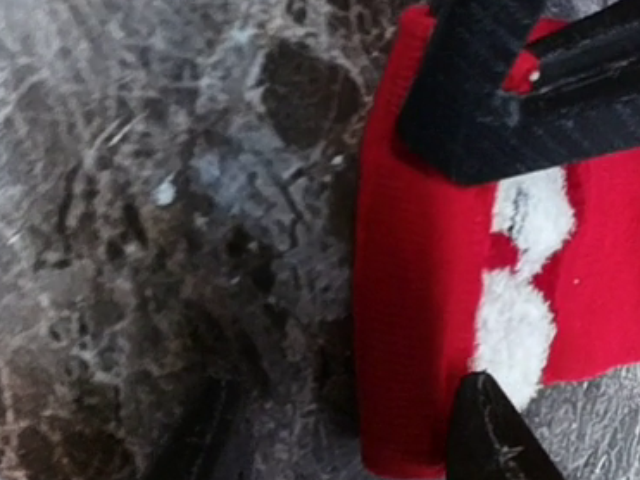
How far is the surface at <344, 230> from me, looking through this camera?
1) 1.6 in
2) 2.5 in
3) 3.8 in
3
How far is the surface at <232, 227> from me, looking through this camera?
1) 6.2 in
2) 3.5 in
2
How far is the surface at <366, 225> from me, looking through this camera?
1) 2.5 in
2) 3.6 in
2
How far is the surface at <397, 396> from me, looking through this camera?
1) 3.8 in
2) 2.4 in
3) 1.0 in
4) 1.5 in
1
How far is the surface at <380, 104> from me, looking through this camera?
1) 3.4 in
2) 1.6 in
1
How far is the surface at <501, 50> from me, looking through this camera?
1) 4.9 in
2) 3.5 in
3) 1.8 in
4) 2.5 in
4
